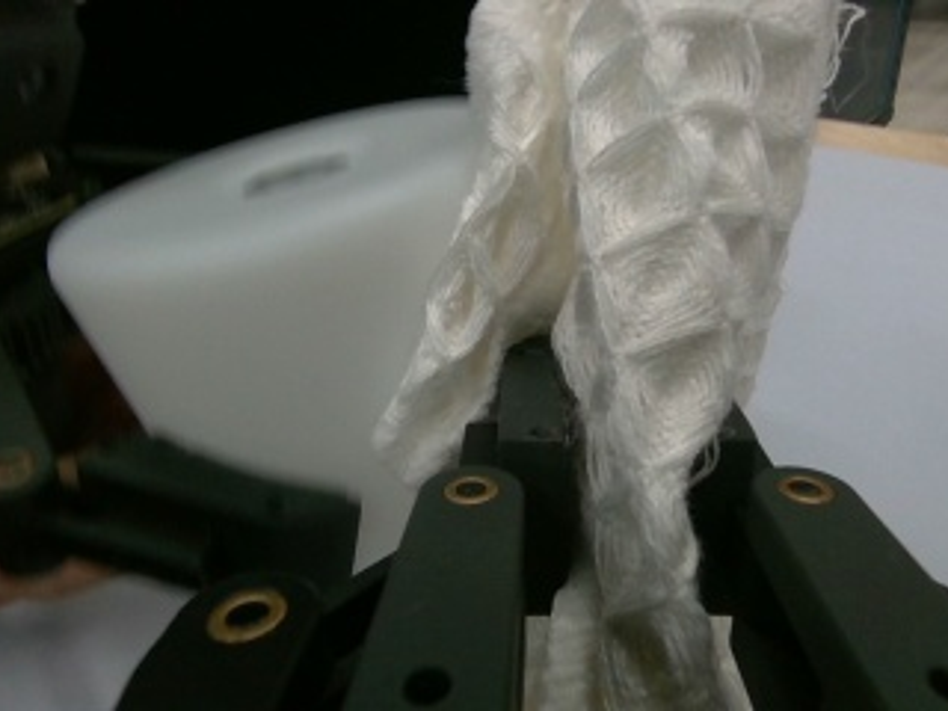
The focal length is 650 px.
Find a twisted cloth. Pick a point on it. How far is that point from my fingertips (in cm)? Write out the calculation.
Where the fingertips would meet: at (597, 392), depth ≈ 11.2 cm
Twisted cloth: at (647, 96), depth ≈ 7.6 cm
Forward = object depth - fingertip depth = 7.6 - 11.2 = -3.6 cm
Right of the fingertips ≈ 0.3 cm
Down from the fingertips ≈ -3.7 cm
Distance = sqrt(forward^2 + right^2 + down^2) = sqrt((-3.6)^2 + 0.3^2 + (-3.7)^2) = 5.2 cm
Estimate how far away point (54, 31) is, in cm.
11.9
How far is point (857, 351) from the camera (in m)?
0.260
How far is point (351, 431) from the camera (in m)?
0.097
